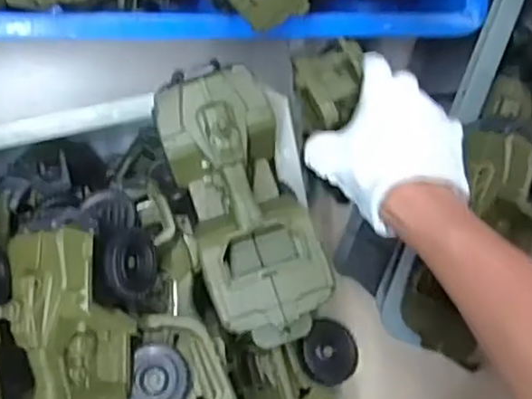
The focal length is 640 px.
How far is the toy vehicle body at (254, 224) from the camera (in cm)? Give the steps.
Edges: (196, 74), (290, 340)
Real span ≈ 19.5 cm
Span in the image = sqrt((290 - 196)^2 + (340 - 74)^2) = 282 px
Distance = focal length * real span / span in the image = 640 * 19.5 / 282 = 44.3 cm
